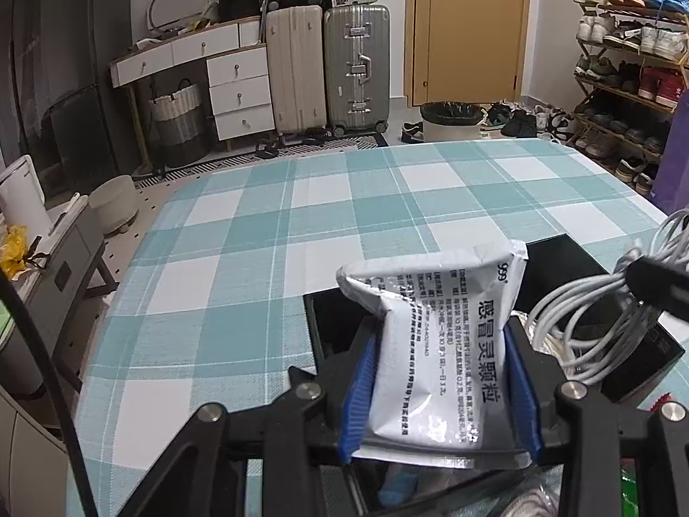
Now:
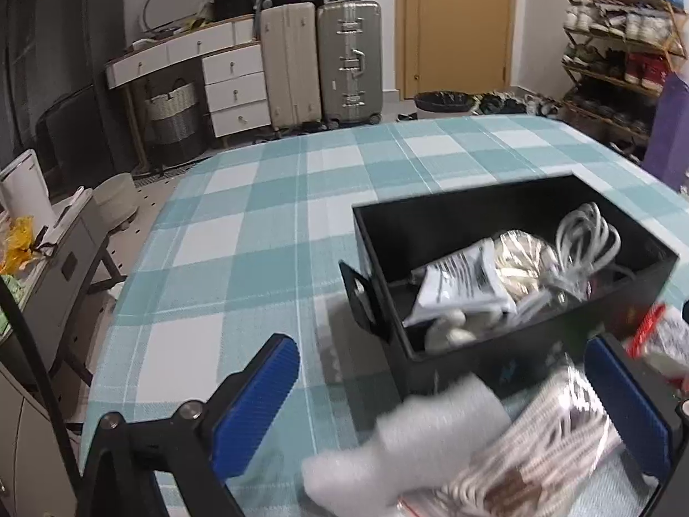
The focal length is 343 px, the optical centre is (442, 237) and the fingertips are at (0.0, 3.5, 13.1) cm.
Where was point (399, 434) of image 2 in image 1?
out of view
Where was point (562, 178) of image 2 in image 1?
[555, 239]
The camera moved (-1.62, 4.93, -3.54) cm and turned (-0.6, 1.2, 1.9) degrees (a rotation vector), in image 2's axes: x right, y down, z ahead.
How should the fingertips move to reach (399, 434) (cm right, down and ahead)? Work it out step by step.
Same point in image 1: out of view, so can't triangulate
Estimated depth ≈ 12.3 cm
Right of the camera ≈ -1.8 cm
Down from the camera ≈ 8.1 cm
From the fingertips = (right, down, depth) - fingertips = (-1.8, 8.1, 12.3) - (0.0, 3.5, 13.1) = (-1.8, 4.6, -0.8) cm
Would closing now pinch that exact spot? no
